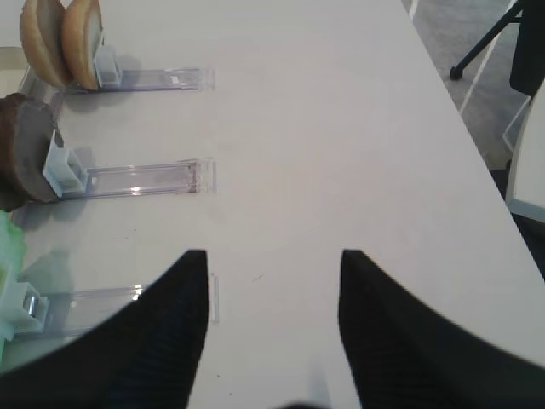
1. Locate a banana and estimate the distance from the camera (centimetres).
No banana in this image
2. Report the depth value at the patties at (26, 158).
28.3 centimetres
3. Which is farther out, pixel (135, 26) or pixel (145, 174)?
Pixel (135, 26)
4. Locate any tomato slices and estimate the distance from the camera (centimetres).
Not in this picture
5. For this image, determine the depth of pixel (462, 65).
163.8 centimetres
